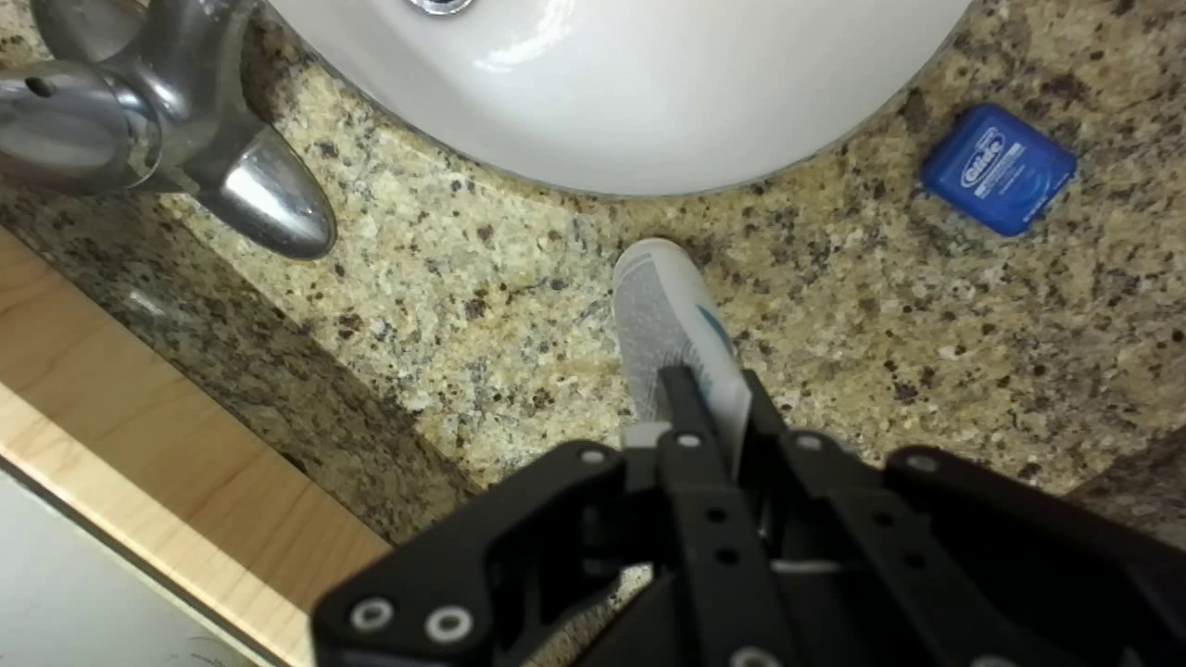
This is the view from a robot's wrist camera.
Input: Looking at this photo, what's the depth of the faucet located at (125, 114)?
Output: 24.8 centimeters
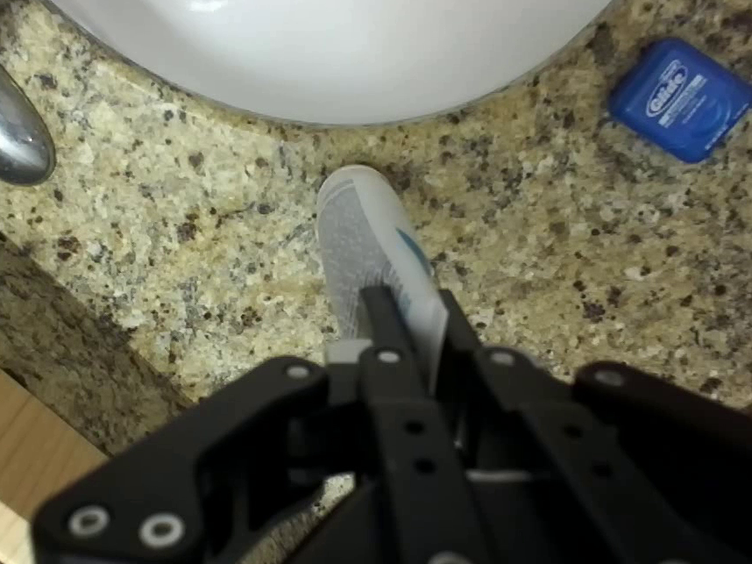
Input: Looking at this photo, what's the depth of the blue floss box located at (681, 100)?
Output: 28.4 centimeters
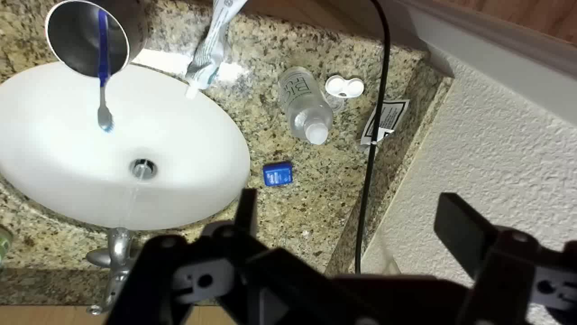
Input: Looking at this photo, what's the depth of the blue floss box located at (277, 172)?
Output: 58.7 centimeters
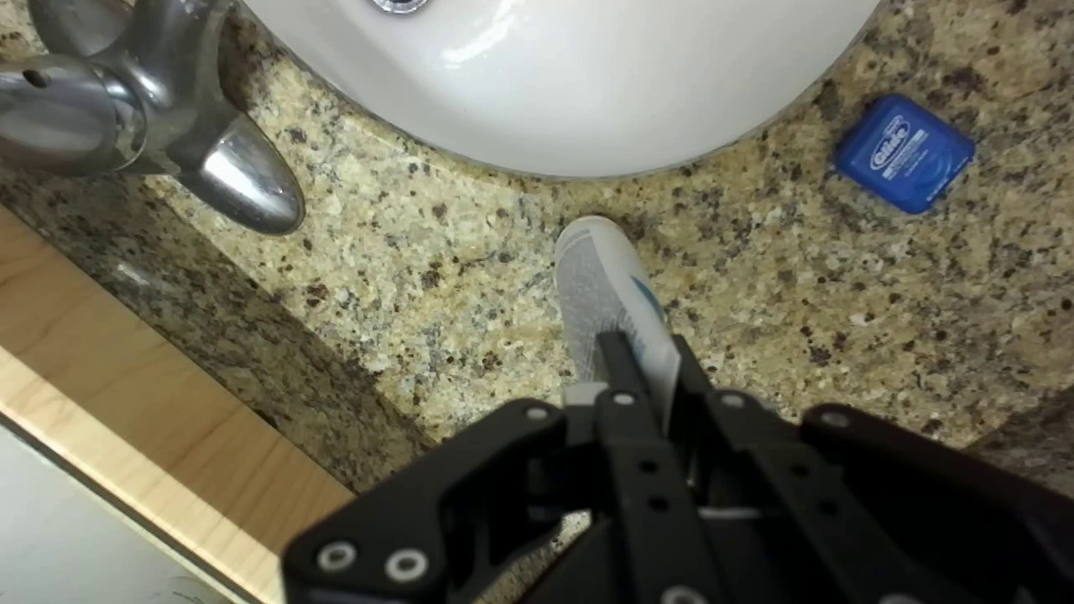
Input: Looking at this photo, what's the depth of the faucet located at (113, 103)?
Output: 24.8 centimeters
